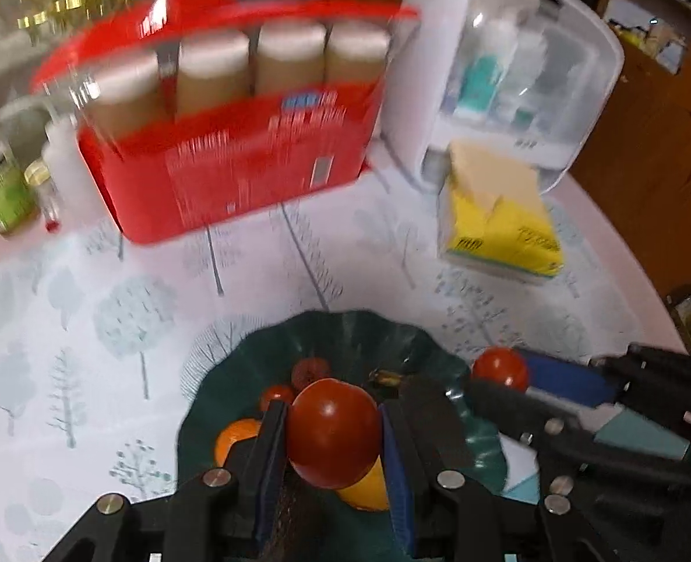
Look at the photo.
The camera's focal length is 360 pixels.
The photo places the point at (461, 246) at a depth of 13.6 inches.
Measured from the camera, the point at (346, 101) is 11.8 inches away.
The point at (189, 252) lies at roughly 13.2 inches from the camera.
